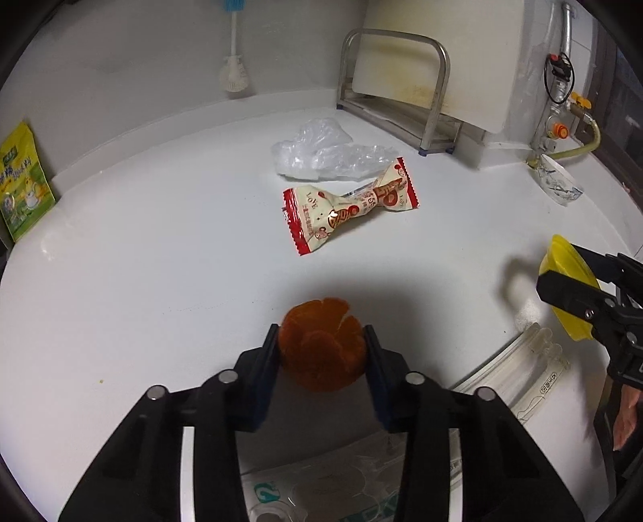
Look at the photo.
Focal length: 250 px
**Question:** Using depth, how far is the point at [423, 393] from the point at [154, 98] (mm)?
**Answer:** 437

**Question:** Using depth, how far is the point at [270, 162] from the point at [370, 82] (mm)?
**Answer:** 240

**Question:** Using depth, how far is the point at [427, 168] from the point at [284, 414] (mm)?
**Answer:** 297

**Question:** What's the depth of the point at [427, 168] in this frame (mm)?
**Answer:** 268

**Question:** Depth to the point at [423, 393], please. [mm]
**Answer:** 67

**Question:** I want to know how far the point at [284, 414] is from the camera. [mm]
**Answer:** 105

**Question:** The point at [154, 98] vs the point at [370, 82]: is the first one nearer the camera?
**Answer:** Yes

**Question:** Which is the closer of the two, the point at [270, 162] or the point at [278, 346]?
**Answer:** point at [278, 346]

